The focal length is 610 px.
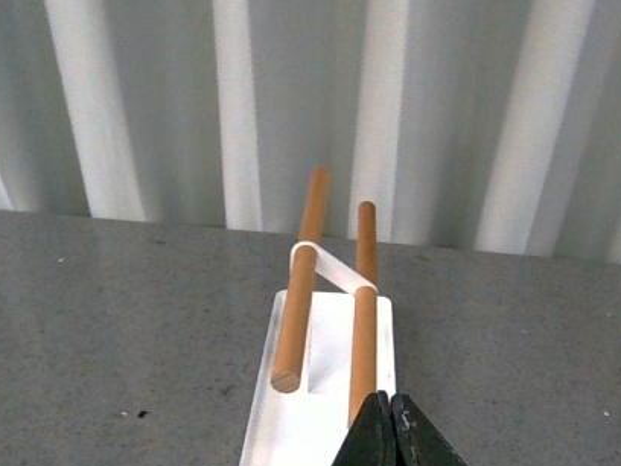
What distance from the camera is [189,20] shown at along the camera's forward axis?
2.021 feet

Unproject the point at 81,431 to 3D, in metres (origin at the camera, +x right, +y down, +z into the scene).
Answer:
(-0.165, 0.143, 0.428)

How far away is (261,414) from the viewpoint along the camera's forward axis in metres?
0.442

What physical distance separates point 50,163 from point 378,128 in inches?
15.31

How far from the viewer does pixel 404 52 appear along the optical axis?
561 mm

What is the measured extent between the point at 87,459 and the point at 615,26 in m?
0.569

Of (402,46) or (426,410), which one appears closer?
(426,410)

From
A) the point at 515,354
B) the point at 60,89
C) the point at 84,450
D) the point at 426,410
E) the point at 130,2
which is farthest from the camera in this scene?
the point at 60,89

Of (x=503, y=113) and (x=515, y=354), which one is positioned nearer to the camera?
(x=515, y=354)

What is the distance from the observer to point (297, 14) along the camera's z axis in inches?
23.25

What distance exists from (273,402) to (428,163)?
0.315 meters

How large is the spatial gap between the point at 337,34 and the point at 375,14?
5.2 centimetres

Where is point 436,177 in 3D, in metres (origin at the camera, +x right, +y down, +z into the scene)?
(0.135, -0.059, 0.658)

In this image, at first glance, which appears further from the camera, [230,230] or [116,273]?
[230,230]

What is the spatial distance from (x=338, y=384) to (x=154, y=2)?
406 millimetres

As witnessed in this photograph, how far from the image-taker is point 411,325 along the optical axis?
550 millimetres

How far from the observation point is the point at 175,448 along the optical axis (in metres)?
0.417

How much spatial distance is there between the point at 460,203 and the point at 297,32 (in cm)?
25.8

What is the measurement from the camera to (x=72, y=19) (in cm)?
58.7

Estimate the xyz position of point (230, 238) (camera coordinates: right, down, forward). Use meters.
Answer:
(-0.088, 0.007, 0.680)

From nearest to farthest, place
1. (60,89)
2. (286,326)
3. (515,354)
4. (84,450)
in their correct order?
(286,326) < (84,450) < (515,354) < (60,89)

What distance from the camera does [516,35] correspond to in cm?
57.7

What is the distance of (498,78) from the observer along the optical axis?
0.605m
